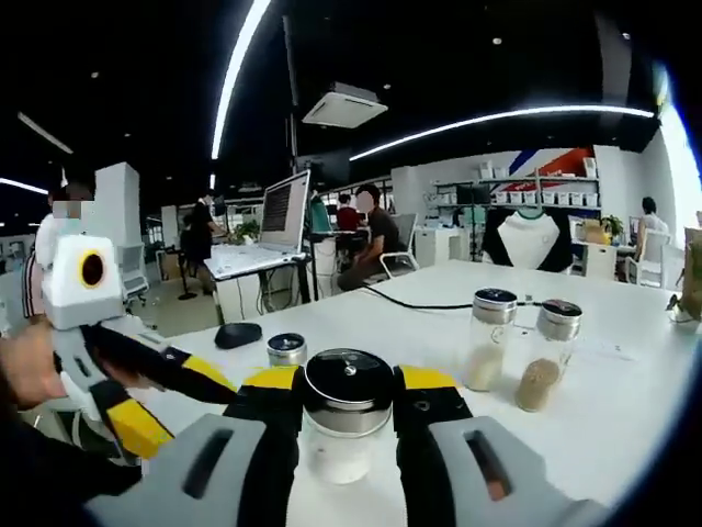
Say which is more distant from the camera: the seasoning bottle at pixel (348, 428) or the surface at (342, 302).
The surface at (342, 302).

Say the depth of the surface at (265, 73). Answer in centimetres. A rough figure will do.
Around 197 centimetres.

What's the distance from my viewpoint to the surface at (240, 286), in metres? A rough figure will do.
Around 1.91 metres.

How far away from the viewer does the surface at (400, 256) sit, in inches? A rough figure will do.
Around 82 inches.

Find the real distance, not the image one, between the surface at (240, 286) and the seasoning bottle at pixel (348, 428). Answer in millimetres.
Around 2071 millimetres.

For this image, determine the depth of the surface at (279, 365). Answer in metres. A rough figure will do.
Around 0.22 metres.

